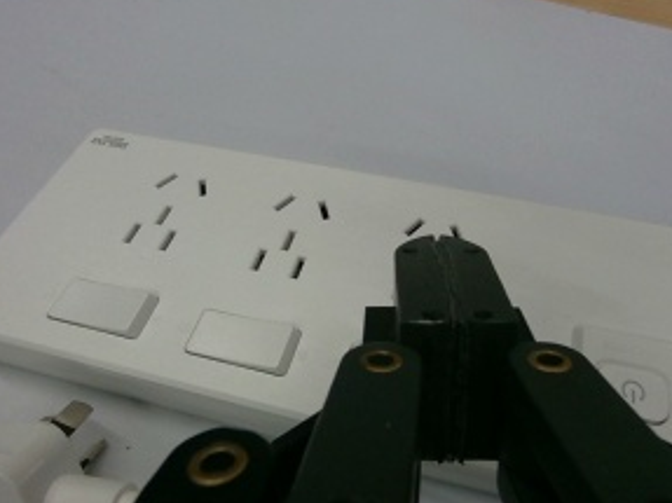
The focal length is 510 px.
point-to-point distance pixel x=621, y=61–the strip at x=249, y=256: 20.8 cm.
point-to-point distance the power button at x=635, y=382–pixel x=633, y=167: 11.1 cm.
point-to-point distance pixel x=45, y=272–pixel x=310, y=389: 9.2 cm.
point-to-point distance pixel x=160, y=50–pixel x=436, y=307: 24.8 cm.
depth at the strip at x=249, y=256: 15.9 cm.
